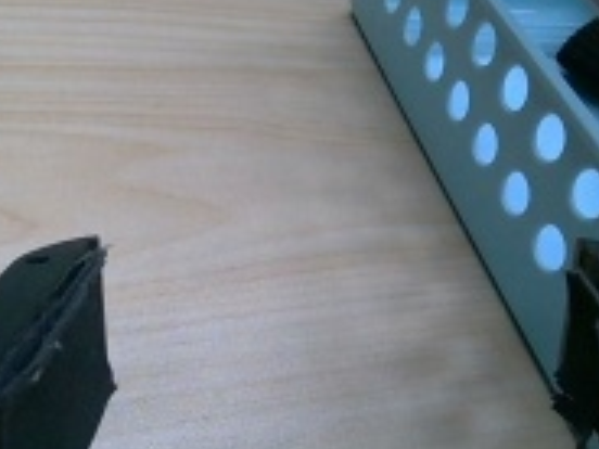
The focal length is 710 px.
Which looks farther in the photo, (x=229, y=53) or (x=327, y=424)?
(x=229, y=53)

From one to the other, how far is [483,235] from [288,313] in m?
0.05

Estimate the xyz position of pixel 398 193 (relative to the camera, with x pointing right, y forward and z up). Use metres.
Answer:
(0.026, 0.185, 0.008)

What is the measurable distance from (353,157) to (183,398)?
0.09 metres

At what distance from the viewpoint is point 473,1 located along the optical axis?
6.62 inches

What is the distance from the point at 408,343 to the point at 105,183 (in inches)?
3.08

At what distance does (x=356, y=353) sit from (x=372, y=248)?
3.0cm

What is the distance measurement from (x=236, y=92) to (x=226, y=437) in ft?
0.33

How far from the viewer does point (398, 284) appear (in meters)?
0.17

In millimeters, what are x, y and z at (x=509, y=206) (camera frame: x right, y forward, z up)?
(47, 161, 4)

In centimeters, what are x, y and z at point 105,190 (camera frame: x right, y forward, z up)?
(-4.5, 16.3, 0.8)

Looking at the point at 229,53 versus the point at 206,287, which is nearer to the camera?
the point at 206,287

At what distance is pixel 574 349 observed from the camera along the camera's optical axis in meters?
0.10

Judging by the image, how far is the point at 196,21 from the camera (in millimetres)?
217

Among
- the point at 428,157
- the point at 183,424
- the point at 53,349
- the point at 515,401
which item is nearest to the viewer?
the point at 53,349

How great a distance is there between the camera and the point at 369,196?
182mm

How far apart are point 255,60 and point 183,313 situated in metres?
0.09

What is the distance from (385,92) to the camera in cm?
21.4

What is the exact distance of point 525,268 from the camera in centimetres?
15.7

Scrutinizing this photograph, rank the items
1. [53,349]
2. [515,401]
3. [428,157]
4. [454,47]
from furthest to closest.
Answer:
[428,157], [454,47], [515,401], [53,349]

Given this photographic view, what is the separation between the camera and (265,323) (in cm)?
14.9

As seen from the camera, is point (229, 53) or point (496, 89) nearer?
point (496, 89)

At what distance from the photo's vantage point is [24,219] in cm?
15.2
